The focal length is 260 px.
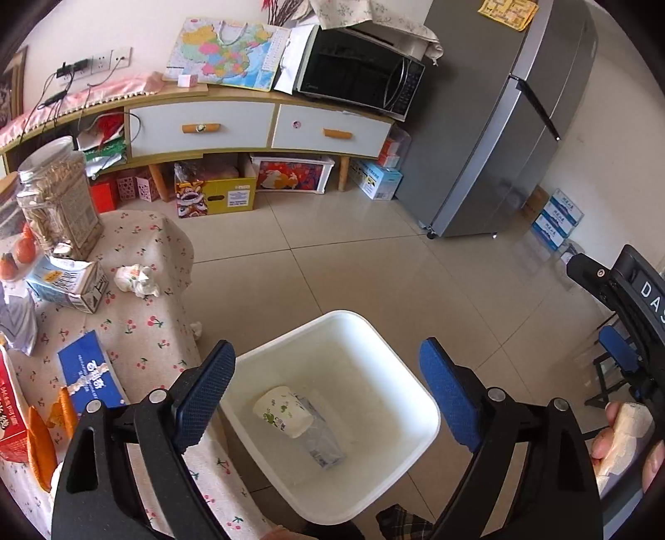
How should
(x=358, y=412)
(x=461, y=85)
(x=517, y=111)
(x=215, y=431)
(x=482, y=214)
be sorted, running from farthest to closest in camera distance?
(x=482, y=214)
(x=461, y=85)
(x=517, y=111)
(x=358, y=412)
(x=215, y=431)

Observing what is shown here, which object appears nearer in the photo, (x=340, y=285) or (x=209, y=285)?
(x=209, y=285)

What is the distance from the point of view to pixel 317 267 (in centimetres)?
78.6

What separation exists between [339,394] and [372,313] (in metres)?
0.309

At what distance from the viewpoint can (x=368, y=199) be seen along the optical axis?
3.819 ft

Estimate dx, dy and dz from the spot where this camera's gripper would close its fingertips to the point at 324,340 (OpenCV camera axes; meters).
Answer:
(-0.004, 0.063, 0.243)

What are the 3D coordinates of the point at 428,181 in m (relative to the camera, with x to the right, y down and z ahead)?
(0.446, -0.414, 1.017)

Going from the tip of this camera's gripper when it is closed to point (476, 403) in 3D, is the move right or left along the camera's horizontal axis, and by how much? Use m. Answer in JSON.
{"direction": "right", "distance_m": 0.047}

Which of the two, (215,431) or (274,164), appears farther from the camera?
(274,164)

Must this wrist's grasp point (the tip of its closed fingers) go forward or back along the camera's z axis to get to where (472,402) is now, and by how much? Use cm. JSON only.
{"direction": "back", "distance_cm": 6.6}

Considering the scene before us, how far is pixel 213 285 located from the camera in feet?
2.074

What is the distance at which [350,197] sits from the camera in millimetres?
1126

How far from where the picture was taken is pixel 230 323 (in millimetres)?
579

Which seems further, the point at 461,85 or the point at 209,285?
the point at 461,85

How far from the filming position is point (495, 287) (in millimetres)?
1006

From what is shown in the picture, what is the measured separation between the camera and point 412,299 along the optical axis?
0.806 m

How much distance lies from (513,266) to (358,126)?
3.809 ft

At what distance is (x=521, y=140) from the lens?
736 millimetres

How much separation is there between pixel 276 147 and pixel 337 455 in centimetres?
91.7

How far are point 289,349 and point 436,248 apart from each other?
925 mm

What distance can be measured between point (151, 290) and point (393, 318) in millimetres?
643

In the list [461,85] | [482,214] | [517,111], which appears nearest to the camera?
[517,111]

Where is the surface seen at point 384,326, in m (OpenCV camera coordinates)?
(0.162, 0.145, 0.704)

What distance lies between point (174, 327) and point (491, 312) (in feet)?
3.462

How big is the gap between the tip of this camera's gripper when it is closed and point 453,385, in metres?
0.070

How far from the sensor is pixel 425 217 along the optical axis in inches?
42.70

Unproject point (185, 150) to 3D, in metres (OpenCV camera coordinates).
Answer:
(-0.456, -0.398, 0.662)
